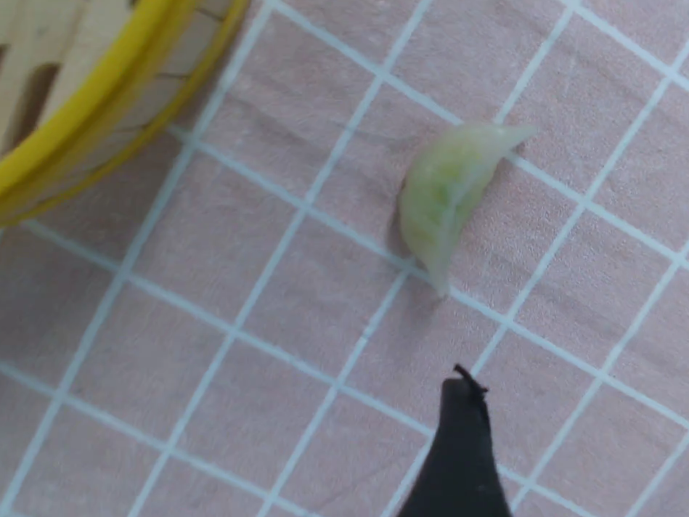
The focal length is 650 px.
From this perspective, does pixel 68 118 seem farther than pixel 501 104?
No

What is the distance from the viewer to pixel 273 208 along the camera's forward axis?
0.739 feet

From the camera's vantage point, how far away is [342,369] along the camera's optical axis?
0.775ft

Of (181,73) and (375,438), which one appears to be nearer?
(181,73)

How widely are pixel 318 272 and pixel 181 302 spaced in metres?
0.048

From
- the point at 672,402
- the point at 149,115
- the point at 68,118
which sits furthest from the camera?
the point at 672,402

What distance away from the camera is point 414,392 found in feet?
0.779

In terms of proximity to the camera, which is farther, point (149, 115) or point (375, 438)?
point (375, 438)

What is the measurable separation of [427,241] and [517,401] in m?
0.069

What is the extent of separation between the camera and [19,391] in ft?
0.775

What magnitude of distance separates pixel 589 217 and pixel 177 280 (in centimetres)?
14.5

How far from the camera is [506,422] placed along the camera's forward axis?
239 mm

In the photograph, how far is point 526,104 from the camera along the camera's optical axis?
220 millimetres

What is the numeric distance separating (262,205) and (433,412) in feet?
0.318

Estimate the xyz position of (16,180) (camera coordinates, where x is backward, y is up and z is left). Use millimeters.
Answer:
(-154, 18, 74)

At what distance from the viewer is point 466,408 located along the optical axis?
10.1 centimetres

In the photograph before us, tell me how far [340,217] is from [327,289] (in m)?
0.026

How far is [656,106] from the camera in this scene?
22.0cm

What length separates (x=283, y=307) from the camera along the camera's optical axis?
23.2 centimetres

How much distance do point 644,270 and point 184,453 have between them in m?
0.178

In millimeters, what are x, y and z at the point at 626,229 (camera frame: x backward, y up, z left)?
(-227, 10, -100)

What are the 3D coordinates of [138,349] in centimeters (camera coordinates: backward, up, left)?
(-23.3, -3.2, 7.1)

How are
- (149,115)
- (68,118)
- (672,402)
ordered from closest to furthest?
(68,118)
(149,115)
(672,402)
